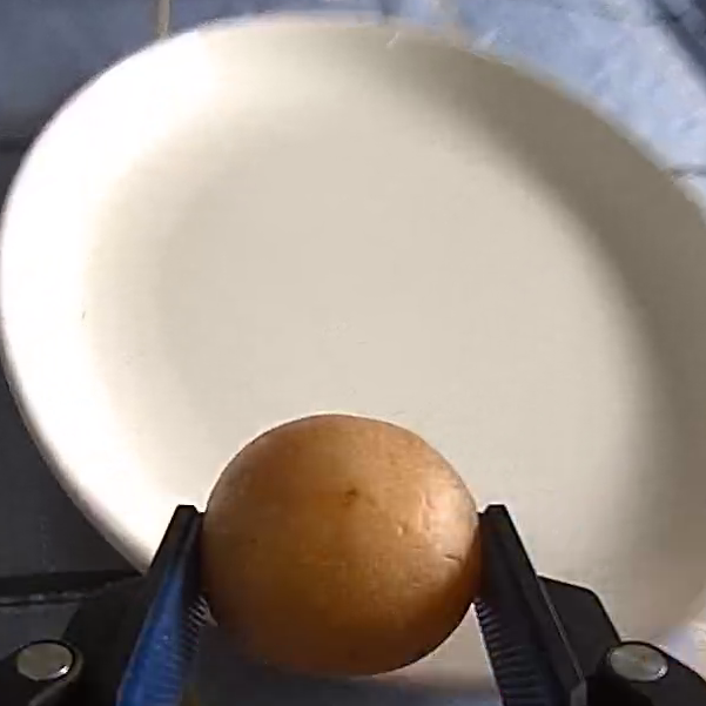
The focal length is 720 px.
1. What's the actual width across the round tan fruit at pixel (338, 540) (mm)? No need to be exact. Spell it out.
forty-three millimetres
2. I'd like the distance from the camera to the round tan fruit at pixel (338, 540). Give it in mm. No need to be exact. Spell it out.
one hundred one millimetres
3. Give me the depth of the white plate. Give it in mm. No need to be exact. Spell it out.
two hundred forty-five millimetres
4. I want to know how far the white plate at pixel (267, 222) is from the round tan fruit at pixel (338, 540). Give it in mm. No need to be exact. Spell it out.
one hundred sixty-two millimetres
